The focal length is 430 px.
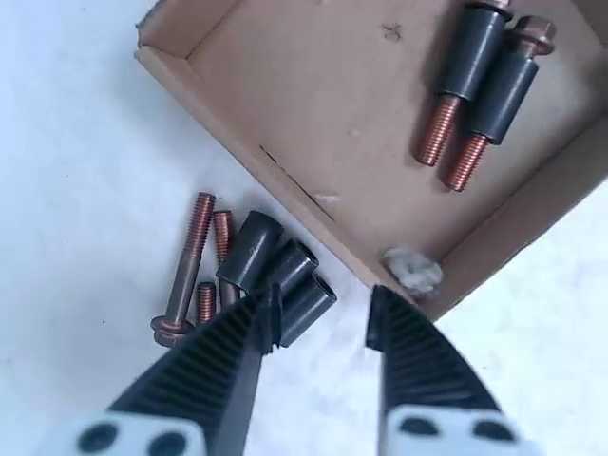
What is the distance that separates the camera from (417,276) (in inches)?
7.66

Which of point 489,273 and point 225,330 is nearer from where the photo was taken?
point 225,330

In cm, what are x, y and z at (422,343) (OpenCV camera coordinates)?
(2.5, 2.7, 10.1)

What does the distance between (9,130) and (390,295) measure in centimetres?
18.2

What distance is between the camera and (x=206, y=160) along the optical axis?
0.645 feet

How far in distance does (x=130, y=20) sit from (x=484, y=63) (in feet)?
0.486

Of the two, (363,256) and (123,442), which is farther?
(363,256)

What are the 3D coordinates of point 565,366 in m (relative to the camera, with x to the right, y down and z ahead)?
(0.123, 0.067, 0.209)

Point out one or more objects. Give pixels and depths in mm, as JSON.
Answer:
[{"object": "cardboard box", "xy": [313, 105], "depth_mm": 192}, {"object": "black sleeve", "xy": [467, 71], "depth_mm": 177}]

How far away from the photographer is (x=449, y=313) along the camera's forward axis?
0.676 ft

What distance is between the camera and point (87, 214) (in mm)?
198

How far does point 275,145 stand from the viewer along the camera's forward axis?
0.196 m

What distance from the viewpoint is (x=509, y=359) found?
0.206 metres

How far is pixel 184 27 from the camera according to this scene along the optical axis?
16.7 cm

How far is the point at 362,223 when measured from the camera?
0.663ft

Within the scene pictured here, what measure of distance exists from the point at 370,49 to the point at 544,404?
0.618ft

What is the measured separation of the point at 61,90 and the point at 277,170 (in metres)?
0.100

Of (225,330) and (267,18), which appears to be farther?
(267,18)
